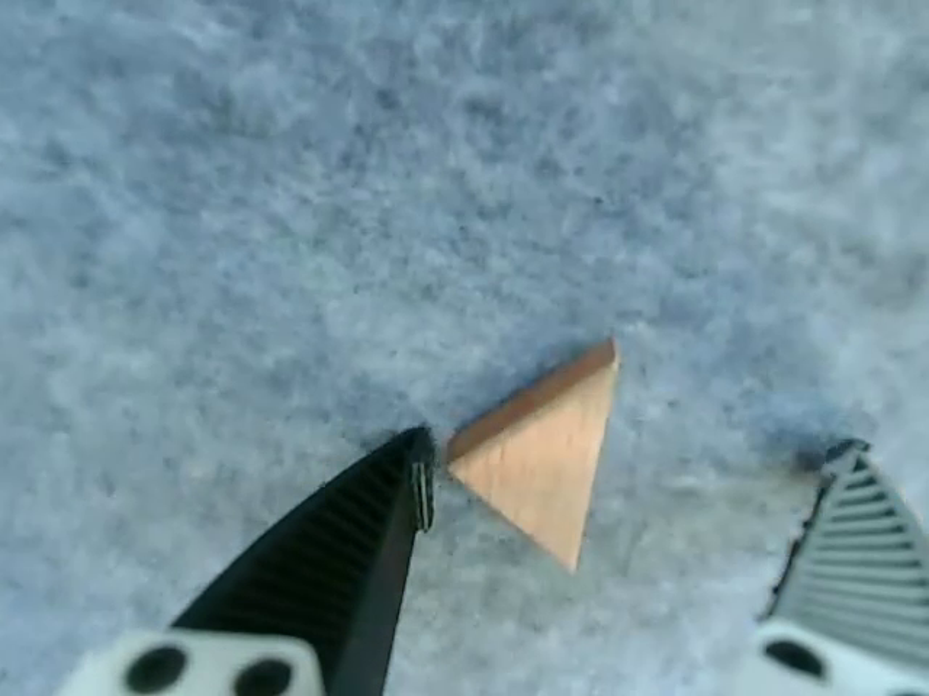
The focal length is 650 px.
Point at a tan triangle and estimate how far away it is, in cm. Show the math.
Location: (527, 456)
Edge pixels: (464, 428), (596, 456)
Size in the image = sqrt((596 - 464)^2 + (456 - 428)^2) = 135 px
Physical size ≈ 2.3 cm
Depth = focal length * physical size / size in the image = 650 * 2.3 / 135 = 11.1 cm
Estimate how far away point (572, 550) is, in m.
0.123
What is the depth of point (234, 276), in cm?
9.9
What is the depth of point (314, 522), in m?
0.099
